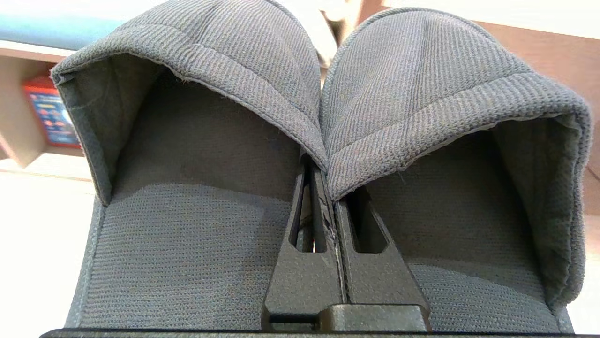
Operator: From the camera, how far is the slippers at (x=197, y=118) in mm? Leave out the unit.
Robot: 165
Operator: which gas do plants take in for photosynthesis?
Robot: carbon dioxide
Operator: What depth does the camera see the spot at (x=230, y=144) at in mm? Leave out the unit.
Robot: 161
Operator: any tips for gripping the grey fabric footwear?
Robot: Pinch the inner edges of both together and lift slowly so neither one slips out.
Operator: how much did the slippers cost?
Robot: can't tell from a photo
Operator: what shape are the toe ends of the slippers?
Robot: rounded
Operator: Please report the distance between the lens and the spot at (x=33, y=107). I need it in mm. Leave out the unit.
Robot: 787
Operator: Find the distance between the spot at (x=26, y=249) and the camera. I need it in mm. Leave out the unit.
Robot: 723
